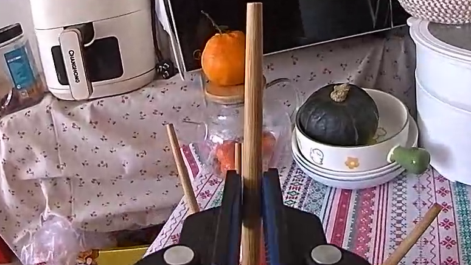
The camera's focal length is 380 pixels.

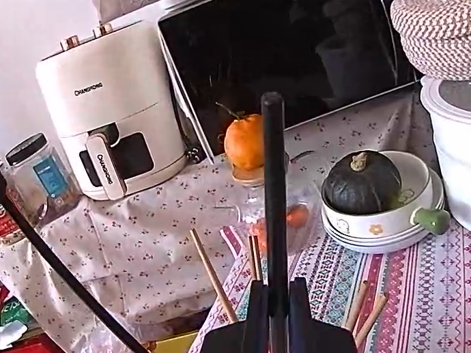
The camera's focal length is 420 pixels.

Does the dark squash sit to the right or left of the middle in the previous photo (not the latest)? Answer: right
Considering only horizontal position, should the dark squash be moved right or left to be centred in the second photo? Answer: left
